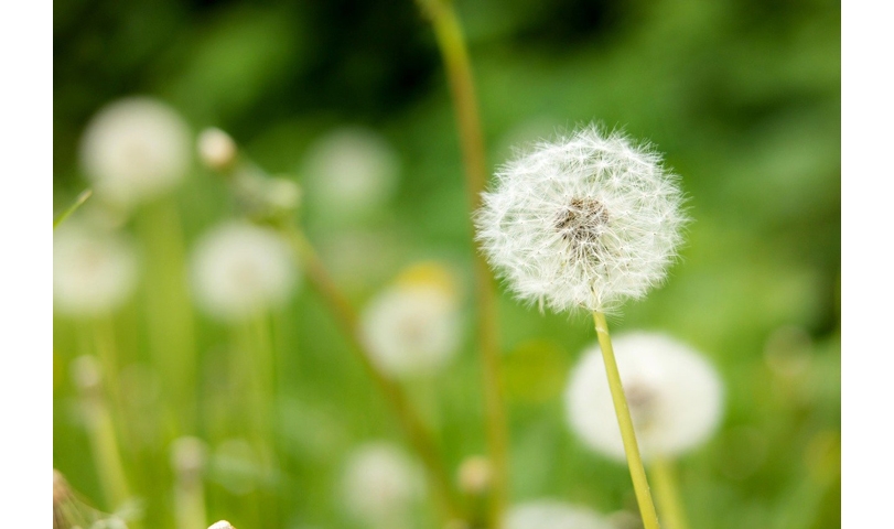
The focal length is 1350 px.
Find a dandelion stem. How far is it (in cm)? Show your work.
Pixel: (378, 377)
Opposite edges: (290, 227), (458, 514)
Size in the image = sqrt((458 - 290)^2 + (514 - 227)^2) = 333 px
Actual size: about 10.3 cm
Depth = focal length * actual size / size in the image = 1350 * 10.3 / 333 = 41.8 cm
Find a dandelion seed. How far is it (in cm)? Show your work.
Pixel: (583, 222)
Opposite edges: (480, 239), (680, 204)
Size in the image = sqrt((680 - 480)^2 + (239 - 204)^2) = 203 px
Actual size: about 4.7 cm
Depth = focal length * actual size / size in the image = 1350 * 4.7 / 203 = 31.3 cm
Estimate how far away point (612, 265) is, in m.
0.295
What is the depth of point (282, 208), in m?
0.400
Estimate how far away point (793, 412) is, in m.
0.561
